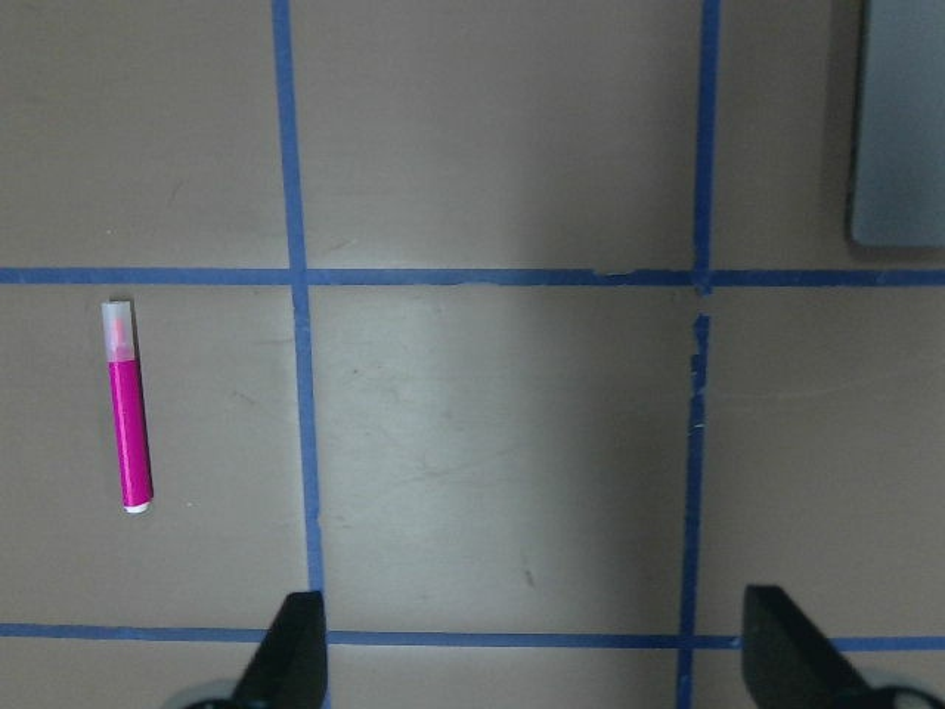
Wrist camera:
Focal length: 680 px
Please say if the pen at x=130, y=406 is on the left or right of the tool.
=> Left.
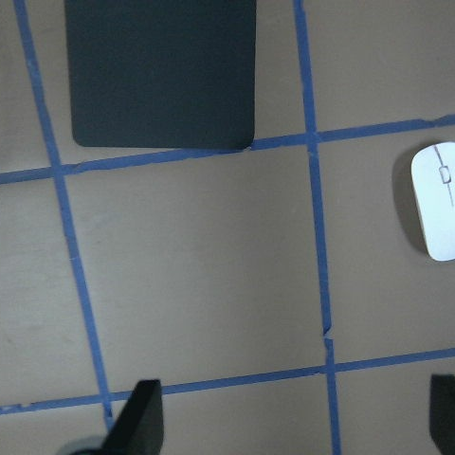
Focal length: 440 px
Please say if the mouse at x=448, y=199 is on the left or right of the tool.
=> Right.
